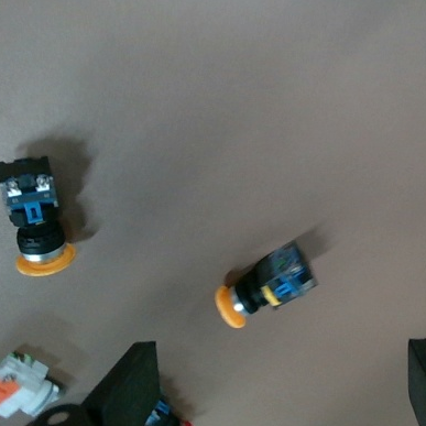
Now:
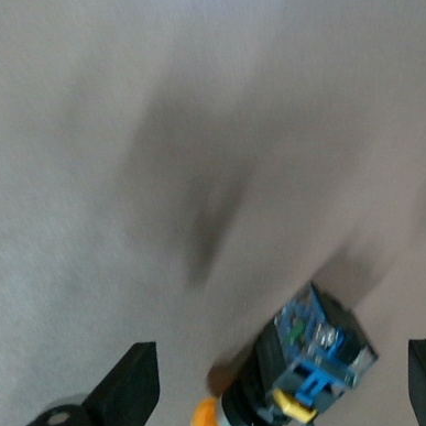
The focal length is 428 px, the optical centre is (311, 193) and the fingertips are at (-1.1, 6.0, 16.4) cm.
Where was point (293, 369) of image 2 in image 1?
[275, 279]
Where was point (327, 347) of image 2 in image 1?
[294, 273]
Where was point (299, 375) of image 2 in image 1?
[277, 283]
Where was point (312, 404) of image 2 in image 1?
[280, 298]
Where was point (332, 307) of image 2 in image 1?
[302, 256]
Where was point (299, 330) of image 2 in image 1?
[282, 263]
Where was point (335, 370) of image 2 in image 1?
[295, 285]
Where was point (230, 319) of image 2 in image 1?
[246, 250]
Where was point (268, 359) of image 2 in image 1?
[263, 272]
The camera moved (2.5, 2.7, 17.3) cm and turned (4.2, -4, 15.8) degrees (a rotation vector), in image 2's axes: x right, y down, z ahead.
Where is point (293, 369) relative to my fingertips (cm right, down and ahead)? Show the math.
In image 1: (275, 279)
Lens distortion: small
Without the rotation = (275, 279) rotated by (-4.2, 4, -15.8) degrees = (334, 314)
Disparity in y = 314 - 369 = -55 px
Pixels from centre = 314 - 193 = 121 px
Depth = (focal length * move down - pixels from centre * move ahead) / disparity = (428 * 2.7 - 121 * 17.3) / (-55) = (1155.6 - 2093.3) / (-55) = -937.7 / (-55) = 17.0 cm
Right of the camera = (x - centre x) * depth / focal length = (293 - 311) * 17.0 / 428 = -0.7 cm
Down from the camera = (y - centre y) * depth / focal length = (369 - 193) * 17.0 / 428 = 7.0 cm
Offset = (right, down, depth) - fingertips = (-0.7, 7.0, 17.0) - (-1.1, 6.0, 16.4) = (0.4, 1.0, 0.6) cm
Between the fingers? maybe
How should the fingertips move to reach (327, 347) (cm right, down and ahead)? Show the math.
In image 1: (294, 273)
Lens distortion: small
Without the rotation = (294, 273) rotated by (-4.2, 4, -15.8) degrees = (351, 303)
Disparity in y = 303 - 347 = -44 px
Pixels from centre = 303 - 193 = 110 px
Depth = (focal length * move down - pixels from centre * move ahead) / disparity = (428 * 2.7 - 110 * 17.3) / (-44) = (1155.6 - 1903) / (-44) = -747.4 / (-44) = 17.0 cm
Right of the camera = (x - centre x) * depth / focal length = (327 - 311) * 17.0 / 428 = 0.6 cm
Down from the camera = (y - centre y) * depth / focal length = (347 - 193) * 17.0 / 428 = 6.1 cm
Offset = (right, down, depth) - fingertips = (0.6, 6.1, 17.0) - (-1.1, 6.0, 16.4) = (1.7, 0.1, 0.6) cm
Between the fingers? yes
